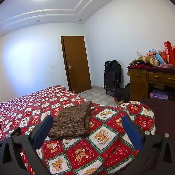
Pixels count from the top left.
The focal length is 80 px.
Of the two, the brown door located at (76, 63) and the surface at (130, 53), which is closest to the camera?
Answer:
the surface at (130, 53)
How far away does the surface at (54, 109) sit from the point where this was shot?
Answer:
50.4 cm
Need the camera-distance difference: the surface at (45, 113) minus the surface at (87, 122).
Answer:
20.8 cm
Which is farther away in this picture, the surface at (130, 29) or the surface at (62, 151)?
Answer:
the surface at (130, 29)
What's the distance from my viewpoint to the surface at (43, 93)?
Answer:
91.8 cm
For the log: distance between the brown door located at (76, 63) and the surface at (54, 109)?
Answer:
214.4 cm
Please determine how far apart the surface at (130, 53) and the surface at (62, 151) are.
Answer:
180.5 cm
